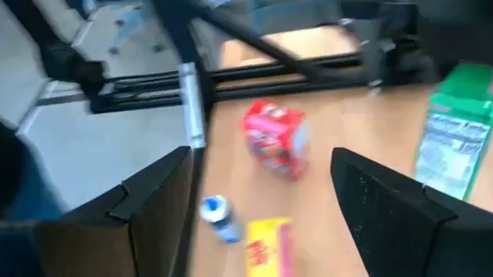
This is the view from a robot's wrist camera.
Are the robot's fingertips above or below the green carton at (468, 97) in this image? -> In the image, the robot's fingertips are below the green carton at (468, 97).
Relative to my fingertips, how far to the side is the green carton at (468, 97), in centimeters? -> 13.3 cm to the right.
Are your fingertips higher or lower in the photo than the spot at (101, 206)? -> In the photo, the fingertips appear higher than the spot at (101, 206).
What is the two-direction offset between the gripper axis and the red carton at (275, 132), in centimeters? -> Move 3.9 cm to the right and 10.6 cm down.
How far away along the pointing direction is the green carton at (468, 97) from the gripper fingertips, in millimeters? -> Around 79 mm forward.
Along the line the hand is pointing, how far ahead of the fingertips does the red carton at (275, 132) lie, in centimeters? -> 24.9 cm ahead.
